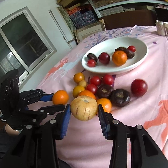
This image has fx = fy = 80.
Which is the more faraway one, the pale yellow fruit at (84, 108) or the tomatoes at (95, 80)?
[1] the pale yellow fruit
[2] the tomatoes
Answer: 2
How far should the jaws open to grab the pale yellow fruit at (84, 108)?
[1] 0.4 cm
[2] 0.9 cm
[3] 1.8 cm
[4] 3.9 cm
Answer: 4
